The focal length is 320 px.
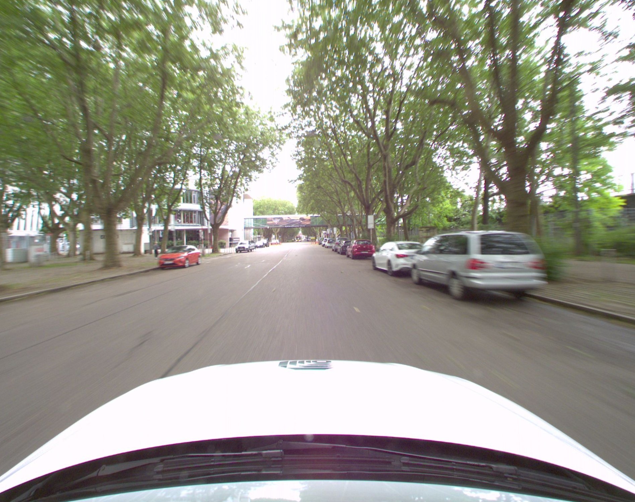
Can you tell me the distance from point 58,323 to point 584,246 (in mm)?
23105

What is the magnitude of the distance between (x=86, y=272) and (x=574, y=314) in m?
20.7

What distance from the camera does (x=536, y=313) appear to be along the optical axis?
6.89 m

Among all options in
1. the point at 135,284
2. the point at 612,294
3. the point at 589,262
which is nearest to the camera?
the point at 612,294

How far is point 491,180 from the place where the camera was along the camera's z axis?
41.5ft

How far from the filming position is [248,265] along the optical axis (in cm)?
1989

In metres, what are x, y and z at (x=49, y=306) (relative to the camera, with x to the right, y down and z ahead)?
(-7.17, 1.45, 8.34)

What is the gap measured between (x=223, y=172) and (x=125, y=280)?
29.6 m

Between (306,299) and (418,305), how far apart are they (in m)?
2.67

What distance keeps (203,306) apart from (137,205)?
30.2m

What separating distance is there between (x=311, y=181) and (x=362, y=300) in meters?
36.7

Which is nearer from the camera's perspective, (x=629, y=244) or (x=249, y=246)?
(x=629, y=244)

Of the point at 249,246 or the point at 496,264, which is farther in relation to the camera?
the point at 249,246

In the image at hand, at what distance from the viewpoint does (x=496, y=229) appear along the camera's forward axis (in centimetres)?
890

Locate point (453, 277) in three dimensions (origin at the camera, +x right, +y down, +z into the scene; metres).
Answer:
(3.43, 0.65, 8.48)

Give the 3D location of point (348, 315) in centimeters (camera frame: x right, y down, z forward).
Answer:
(59, 127, 657)

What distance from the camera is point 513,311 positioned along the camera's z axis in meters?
7.02

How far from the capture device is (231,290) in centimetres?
991

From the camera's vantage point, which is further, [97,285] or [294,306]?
[97,285]

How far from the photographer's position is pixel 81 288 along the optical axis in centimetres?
1190

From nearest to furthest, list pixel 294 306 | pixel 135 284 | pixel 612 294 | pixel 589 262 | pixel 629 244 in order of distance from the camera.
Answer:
1. pixel 294 306
2. pixel 612 294
3. pixel 135 284
4. pixel 589 262
5. pixel 629 244

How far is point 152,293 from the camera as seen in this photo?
985 centimetres

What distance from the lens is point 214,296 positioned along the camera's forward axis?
886 cm
